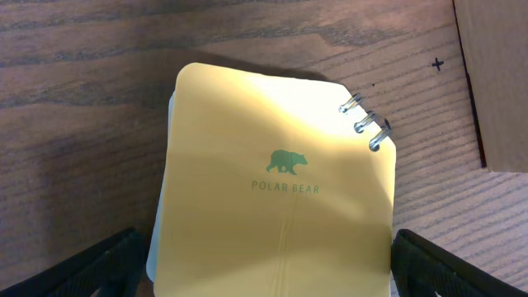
Tell me the horizontal and vertical moves to align the end effector with the small yellow spiral-bound notebook at (279, 186). Give it in centimeters. Digits only. Use signs: + is right and up. Answer: 0.5, 2.1
Along the approach axis, how far is the small yellow spiral-bound notebook at (279, 186) ahead of the jaws (centimeters)? Digits only. Answer: 0.5
